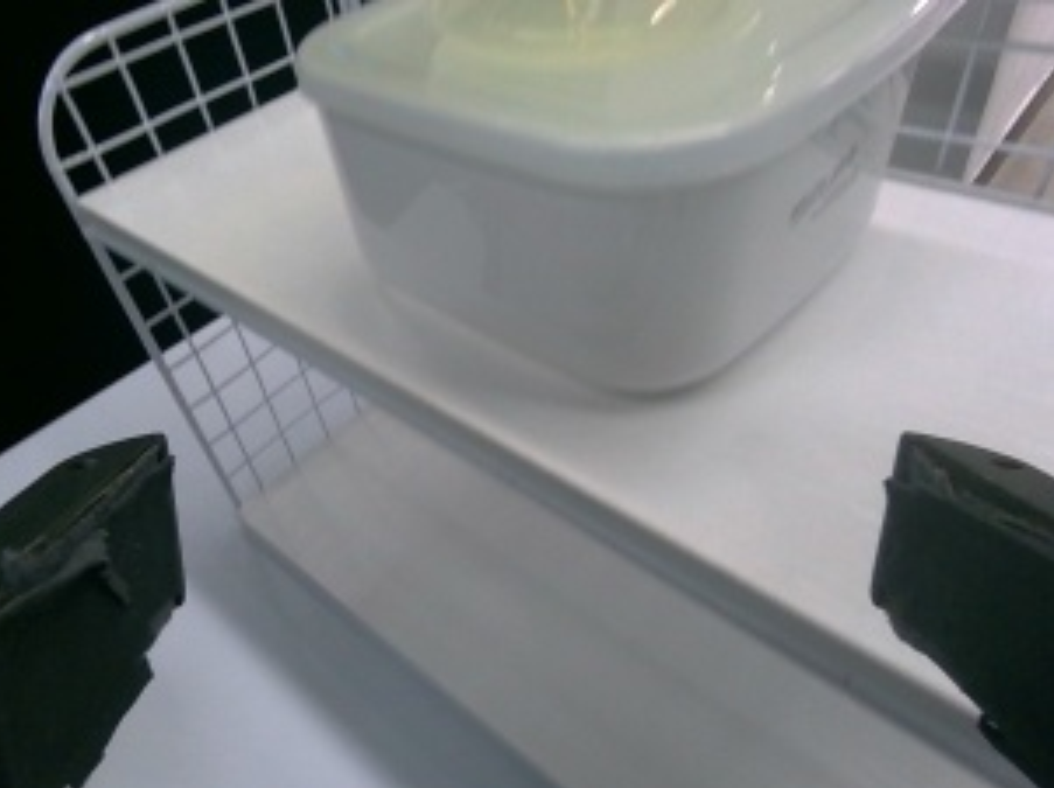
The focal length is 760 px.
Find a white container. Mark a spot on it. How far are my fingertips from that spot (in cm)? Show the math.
Where the fingertips would meet: at (521, 464), depth: about 11.2 cm
White container: at (614, 155), depth: about 12.8 cm
Ahead = object depth - fingertip depth = 12.8 - 11.2 = 1.6 cm
Right of the fingertips: about 1.7 cm
Down from the fingertips: about -5.1 cm
Total distance = sqrt(ahead^2 + right^2 + down^2) = sqrt(1.6^2 + 1.7^2 + (-5.1)^2) = 5.6 cm
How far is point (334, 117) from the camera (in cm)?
17.9
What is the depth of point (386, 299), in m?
0.211
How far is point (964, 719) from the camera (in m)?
0.104
